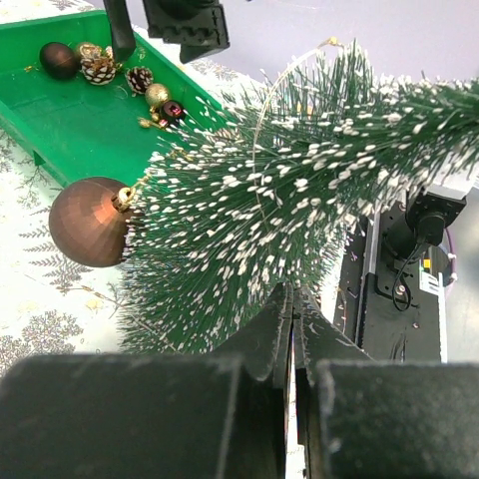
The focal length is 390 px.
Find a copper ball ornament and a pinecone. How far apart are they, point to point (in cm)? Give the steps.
Copper ball ornament: at (59, 60), depth ~ 53.3 cm
Pinecone: at (139, 77), depth ~ 58.0 cm
Gap in the image plane ~ 9.2 cm
Depth gap = 58.0 - 53.3 = 4.7 cm
Total distance = sqrt(gap in the image plane**2 + depth gap**2) = sqrt(9.2**2 + 4.7**2) = 10.3 cm
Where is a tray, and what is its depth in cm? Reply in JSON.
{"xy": [79, 129], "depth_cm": 52.3}
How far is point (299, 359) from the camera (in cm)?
7.9
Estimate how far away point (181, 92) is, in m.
0.581
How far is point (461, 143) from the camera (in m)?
0.124
